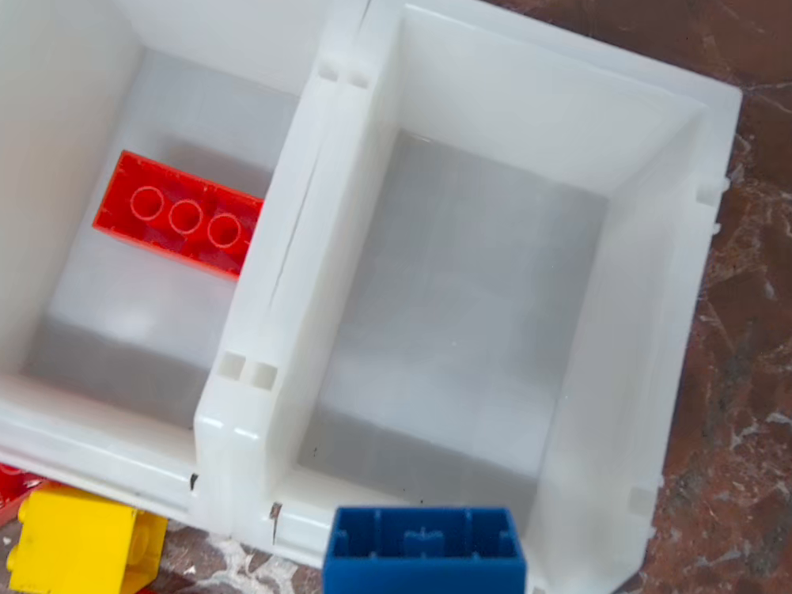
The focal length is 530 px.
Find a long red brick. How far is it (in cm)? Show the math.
Position in the image: (179, 221)
Edges: (163, 255), (192, 175)
Span in the image = sqrt((192 - 163)^2 + (255 - 175)^2) = 85 px
Physical span ≈ 3.2 cm
Depth = focal length * physical span / span in the image = 530 * 3.2 / 85 = 20.0 cm
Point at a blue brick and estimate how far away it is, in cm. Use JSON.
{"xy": [424, 584], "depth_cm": 8.1}
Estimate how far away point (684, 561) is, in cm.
22.7
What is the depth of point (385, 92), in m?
0.18
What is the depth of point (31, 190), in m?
0.20
